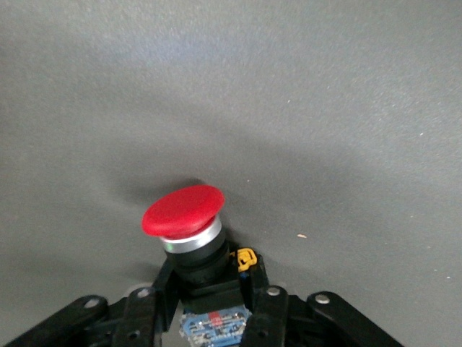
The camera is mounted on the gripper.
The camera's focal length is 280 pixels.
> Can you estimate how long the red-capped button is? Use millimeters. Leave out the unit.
38
